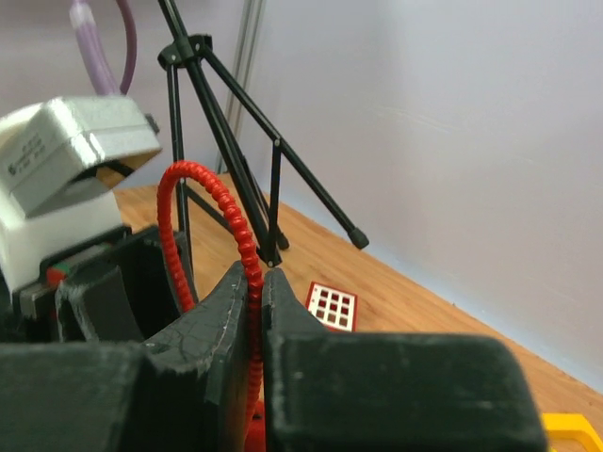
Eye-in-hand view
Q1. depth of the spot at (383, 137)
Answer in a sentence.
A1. The camera is 68.8 cm from the spot at (383, 137).

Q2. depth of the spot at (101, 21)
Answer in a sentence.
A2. The camera is 60.0 cm from the spot at (101, 21).

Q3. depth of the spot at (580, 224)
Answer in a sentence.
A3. The camera is 54.2 cm from the spot at (580, 224).

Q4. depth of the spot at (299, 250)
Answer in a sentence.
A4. The camera is 66.7 cm from the spot at (299, 250).

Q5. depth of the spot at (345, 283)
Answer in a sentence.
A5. The camera is 61.4 cm from the spot at (345, 283).

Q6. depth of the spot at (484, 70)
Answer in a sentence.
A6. The camera is 57.7 cm from the spot at (484, 70).

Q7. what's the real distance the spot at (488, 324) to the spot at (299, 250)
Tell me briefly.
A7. Roughly 31.0 cm in a straight line.

